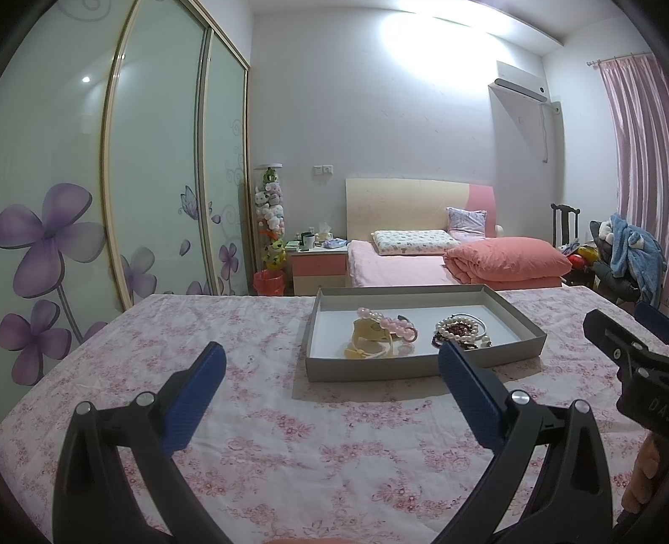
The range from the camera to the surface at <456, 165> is 2.111m.
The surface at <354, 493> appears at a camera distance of 0.143m.
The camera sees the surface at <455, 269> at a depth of 1.451m.
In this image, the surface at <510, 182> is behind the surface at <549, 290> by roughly 1.653m.
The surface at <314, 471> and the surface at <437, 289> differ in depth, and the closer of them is the surface at <314, 471>.
